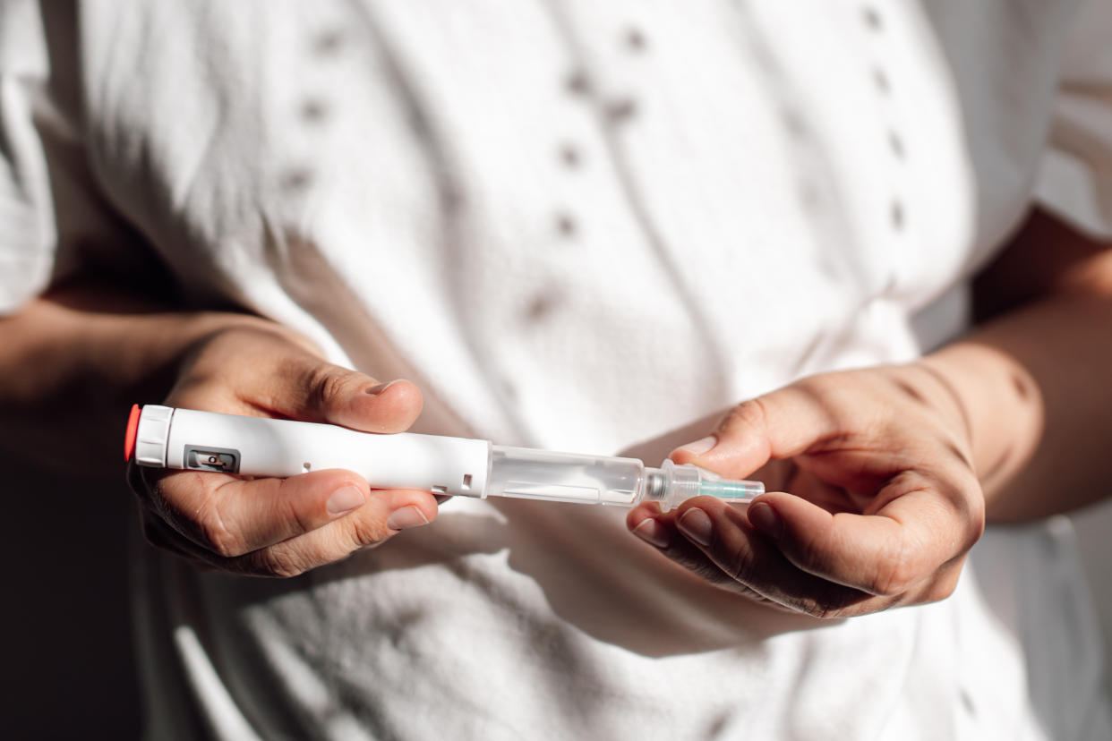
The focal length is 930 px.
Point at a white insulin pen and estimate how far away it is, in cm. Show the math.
Position in the image: (409, 463)
Endpoints: (129, 431), (757, 493)
Size in pixels = sqrt((757 - 129)^2 + (493 - 431)^2) = 631 px
Actual size ≈ 16.5 cm
Distance from the camera = focal length * actual size / size in pixels = 930 * 16.5 / 631 = 24.3 cm
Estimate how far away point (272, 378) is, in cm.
25.6
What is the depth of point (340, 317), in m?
0.281
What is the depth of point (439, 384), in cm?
27.4
